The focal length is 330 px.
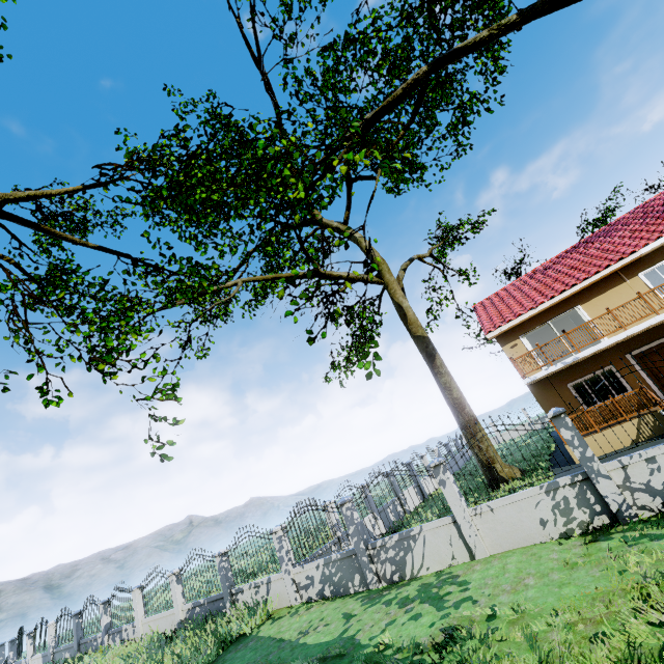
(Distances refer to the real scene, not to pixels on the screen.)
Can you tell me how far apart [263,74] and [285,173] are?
1779 cm

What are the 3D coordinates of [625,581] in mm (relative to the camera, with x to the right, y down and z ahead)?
(4104, 3494, 4648)

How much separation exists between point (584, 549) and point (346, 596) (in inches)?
261

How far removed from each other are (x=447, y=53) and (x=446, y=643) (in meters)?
10.7

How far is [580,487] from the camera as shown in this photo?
24.0 ft

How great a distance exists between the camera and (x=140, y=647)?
12.5m

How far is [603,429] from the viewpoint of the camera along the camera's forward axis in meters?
13.8

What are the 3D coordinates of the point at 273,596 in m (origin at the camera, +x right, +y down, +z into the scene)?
(-2.00, 9.00, 11.31)

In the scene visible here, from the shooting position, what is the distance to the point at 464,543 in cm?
839

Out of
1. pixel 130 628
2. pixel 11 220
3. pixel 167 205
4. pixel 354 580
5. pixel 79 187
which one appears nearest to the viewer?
pixel 11 220

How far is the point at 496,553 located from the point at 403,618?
9.59 ft

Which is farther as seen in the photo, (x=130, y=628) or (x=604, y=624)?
(x=130, y=628)

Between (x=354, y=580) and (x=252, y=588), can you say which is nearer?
(x=354, y=580)

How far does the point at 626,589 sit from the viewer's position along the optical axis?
459cm

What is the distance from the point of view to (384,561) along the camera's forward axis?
9422mm

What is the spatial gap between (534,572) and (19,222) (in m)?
14.0

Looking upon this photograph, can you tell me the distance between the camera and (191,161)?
9.35m

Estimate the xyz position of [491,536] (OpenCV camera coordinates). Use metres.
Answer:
(3.88, 5.00, 8.09)

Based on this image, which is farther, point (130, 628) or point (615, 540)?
point (130, 628)

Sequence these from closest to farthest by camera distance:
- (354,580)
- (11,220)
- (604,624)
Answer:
1. (604,624)
2. (11,220)
3. (354,580)

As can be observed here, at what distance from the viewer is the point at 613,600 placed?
4.51 m

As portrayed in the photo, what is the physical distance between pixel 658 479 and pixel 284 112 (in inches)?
652

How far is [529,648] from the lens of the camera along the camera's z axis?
4305 millimetres
